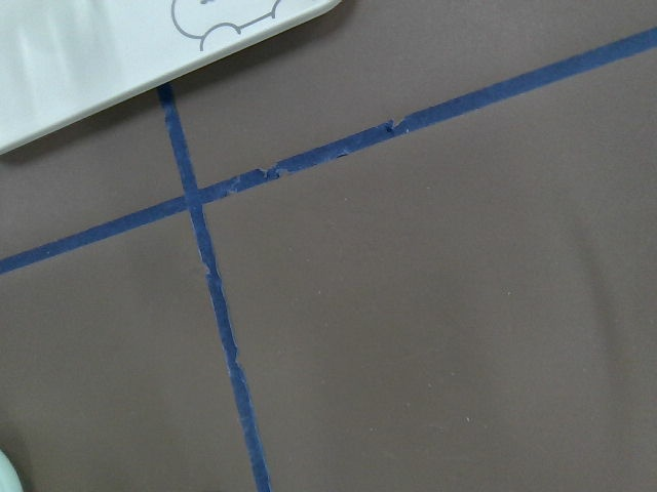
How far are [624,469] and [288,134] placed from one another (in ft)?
0.84

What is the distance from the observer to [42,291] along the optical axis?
0.33 m

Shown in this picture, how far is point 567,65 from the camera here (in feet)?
0.83

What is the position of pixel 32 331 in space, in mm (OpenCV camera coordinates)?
(-205, 60, 326)

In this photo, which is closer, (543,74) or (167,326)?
(543,74)

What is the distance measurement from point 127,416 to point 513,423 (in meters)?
0.23

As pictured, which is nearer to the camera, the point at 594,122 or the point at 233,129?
the point at 594,122

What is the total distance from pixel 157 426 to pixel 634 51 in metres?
0.35

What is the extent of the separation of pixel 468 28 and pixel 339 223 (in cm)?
13.1

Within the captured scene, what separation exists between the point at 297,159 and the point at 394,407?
0.15 meters

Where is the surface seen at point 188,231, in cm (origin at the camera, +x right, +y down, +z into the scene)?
(-9.0, -0.8, 30.1)

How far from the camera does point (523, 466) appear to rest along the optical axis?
250mm

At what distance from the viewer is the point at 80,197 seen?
321 mm

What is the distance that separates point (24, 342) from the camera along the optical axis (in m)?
0.33

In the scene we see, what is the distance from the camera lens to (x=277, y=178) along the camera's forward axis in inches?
11.35

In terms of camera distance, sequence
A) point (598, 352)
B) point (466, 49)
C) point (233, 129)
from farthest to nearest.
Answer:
1. point (233, 129)
2. point (466, 49)
3. point (598, 352)

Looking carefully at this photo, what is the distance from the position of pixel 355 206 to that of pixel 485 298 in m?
0.09

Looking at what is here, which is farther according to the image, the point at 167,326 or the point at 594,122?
the point at 167,326

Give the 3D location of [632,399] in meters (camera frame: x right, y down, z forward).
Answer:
(0.153, 0.078, 0.239)

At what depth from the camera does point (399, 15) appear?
0.901 feet

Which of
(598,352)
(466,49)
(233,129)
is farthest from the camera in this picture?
(233,129)

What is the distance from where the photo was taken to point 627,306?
0.791 feet

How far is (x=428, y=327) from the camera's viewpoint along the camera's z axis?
0.867 feet
